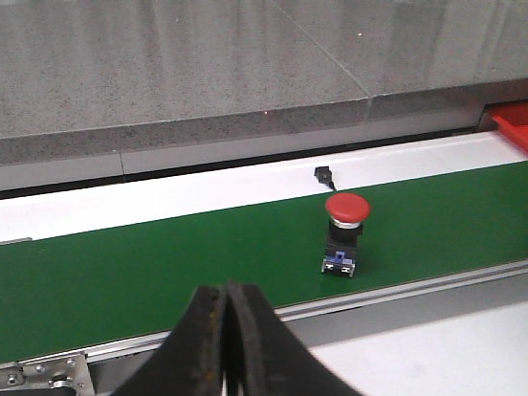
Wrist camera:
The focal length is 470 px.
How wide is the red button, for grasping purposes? Approximately 3.8 cm.
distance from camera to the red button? It's about 41.7 cm away.
